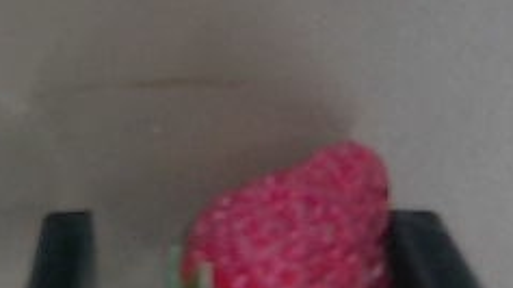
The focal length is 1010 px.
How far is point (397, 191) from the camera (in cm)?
16.4
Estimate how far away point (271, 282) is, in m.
0.138
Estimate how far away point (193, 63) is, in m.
0.148
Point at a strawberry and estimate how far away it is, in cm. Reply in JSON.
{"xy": [275, 276], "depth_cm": 13.9}
